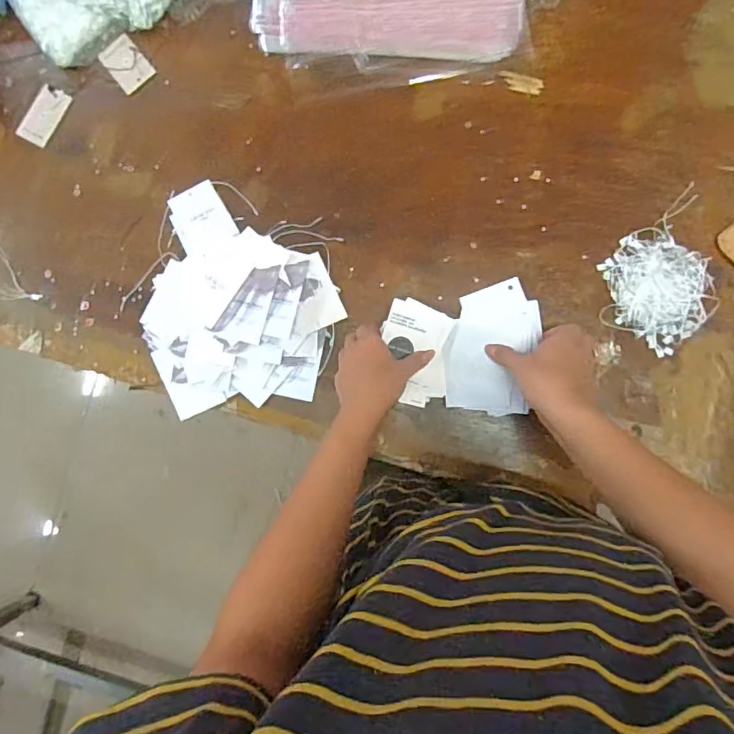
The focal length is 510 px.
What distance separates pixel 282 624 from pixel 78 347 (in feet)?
1.522

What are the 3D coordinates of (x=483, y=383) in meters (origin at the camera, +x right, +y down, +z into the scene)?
(0.130, 0.016, 0.585)

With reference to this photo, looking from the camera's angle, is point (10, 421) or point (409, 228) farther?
point (10, 421)

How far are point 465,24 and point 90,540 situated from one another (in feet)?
5.035

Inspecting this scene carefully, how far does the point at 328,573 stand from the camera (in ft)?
1.352

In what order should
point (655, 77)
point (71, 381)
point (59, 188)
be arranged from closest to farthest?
1. point (655, 77)
2. point (59, 188)
3. point (71, 381)

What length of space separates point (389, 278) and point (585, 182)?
25.5cm

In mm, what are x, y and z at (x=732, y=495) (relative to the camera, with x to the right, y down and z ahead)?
(386, 133, 573)

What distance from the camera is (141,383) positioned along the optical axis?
0.647 m

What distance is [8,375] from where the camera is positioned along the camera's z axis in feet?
4.697

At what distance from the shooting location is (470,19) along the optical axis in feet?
1.948

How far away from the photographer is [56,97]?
65.7cm

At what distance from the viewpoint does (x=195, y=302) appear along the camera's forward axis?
2.000ft

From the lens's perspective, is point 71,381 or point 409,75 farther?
point 71,381

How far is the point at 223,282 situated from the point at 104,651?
1238 millimetres

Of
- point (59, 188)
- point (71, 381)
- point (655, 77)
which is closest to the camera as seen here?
point (655, 77)

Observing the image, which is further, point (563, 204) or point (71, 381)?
point (71, 381)

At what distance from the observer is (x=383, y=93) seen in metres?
0.612

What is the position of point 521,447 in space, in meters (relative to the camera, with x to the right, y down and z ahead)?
(0.174, 0.089, 0.599)

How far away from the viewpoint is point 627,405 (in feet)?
1.935

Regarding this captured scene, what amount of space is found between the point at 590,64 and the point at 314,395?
0.517 m

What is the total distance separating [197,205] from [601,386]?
0.532 metres

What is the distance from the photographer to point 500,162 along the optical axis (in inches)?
23.80
